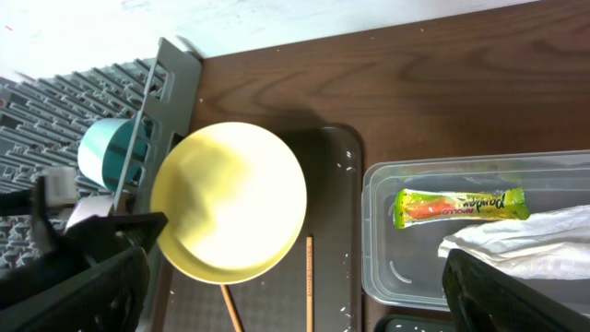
Check the photo: how much farther is the spot at (55, 122) than the spot at (491, 69) (millimeters)?
245 mm, approximately.

How far is the spot at (189, 160) from me, looking through this camera (millimeters)?
Somewhere near 397 mm.

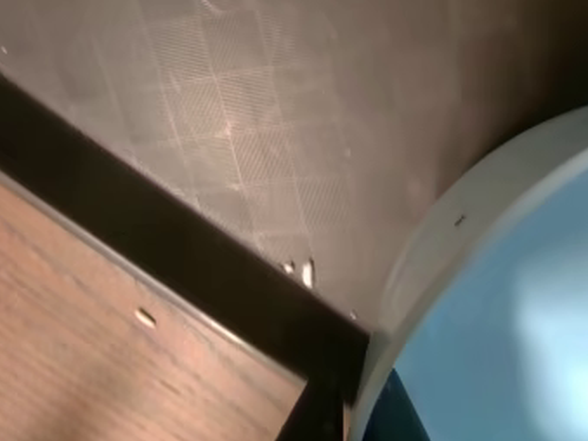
Check the photo: how much farther is the spot at (7, 134) than the spot at (490, 146) (millimeters)?
23 mm, approximately.

How far is the spot at (170, 96) from me, looking through this camera (millimeters)?
Somewhere near 127 mm.

